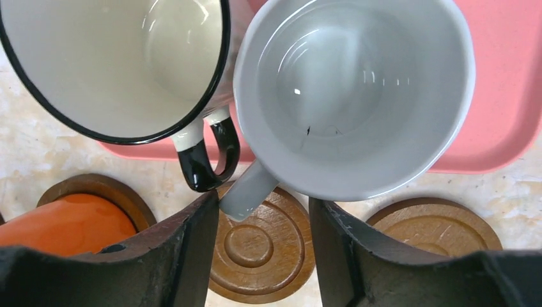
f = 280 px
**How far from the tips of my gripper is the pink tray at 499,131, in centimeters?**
~16.5 centimeters

